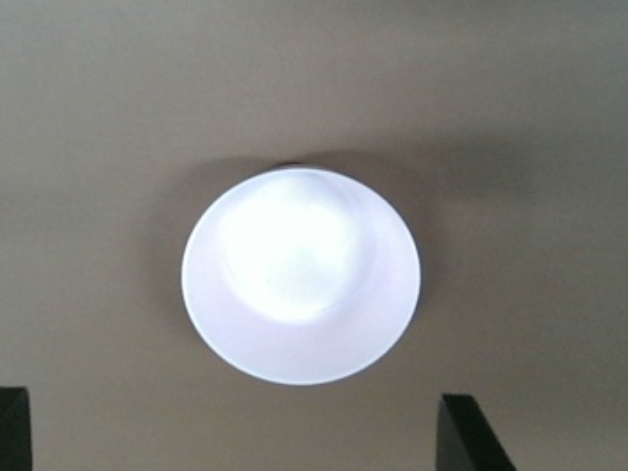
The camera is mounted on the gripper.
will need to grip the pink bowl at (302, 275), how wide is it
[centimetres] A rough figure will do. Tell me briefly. A grasp on the pink bowl at (302, 275) requires a jaw opening of about 12cm.
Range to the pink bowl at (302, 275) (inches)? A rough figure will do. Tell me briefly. In this image, the depth of the pink bowl at (302, 275) is roughly 15in.
